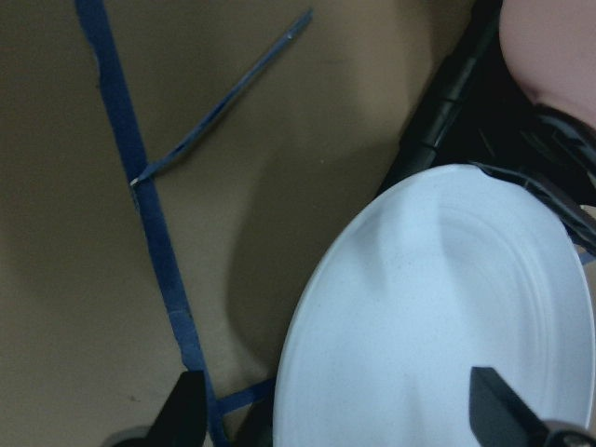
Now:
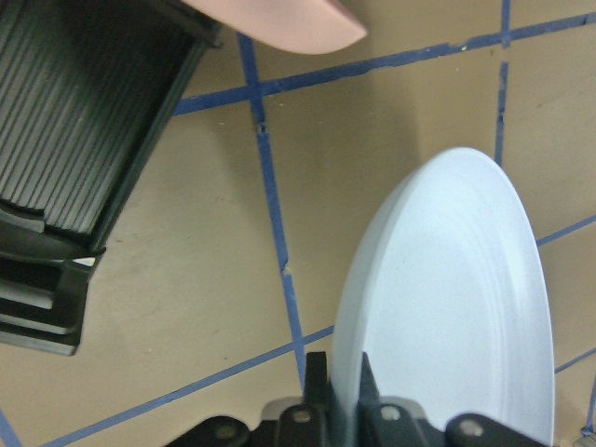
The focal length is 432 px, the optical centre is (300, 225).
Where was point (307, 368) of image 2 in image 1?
on the gripper
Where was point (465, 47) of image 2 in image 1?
out of view
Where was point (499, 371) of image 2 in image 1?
out of view
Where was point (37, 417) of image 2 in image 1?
out of view
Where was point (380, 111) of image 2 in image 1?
out of view
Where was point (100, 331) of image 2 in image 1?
out of view
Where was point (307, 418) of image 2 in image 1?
on the gripper
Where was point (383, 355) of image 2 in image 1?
out of view
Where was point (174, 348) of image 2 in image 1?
out of view
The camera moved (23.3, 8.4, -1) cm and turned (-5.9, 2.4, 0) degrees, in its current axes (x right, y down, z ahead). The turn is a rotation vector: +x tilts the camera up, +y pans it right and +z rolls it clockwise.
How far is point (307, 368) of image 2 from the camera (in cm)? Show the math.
Match in image 1: it moves with the camera, so can't triangulate
Depth ~ 14.3 cm
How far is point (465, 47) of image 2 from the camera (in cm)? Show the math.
Match in image 1: out of view, so can't triangulate
Depth ~ 38.9 cm
